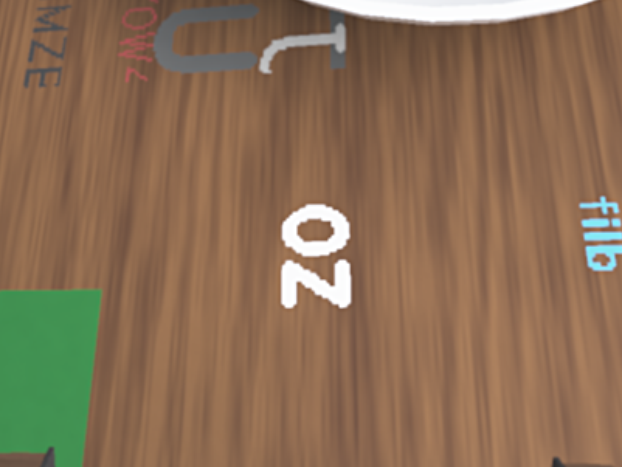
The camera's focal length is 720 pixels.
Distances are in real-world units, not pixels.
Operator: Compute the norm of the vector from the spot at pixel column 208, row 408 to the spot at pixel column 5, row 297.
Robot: 5.7cm
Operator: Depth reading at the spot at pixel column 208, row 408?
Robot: 15.3cm
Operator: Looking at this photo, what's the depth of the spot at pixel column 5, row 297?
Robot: 16.6cm
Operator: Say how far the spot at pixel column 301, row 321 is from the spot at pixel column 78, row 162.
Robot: 7.0cm
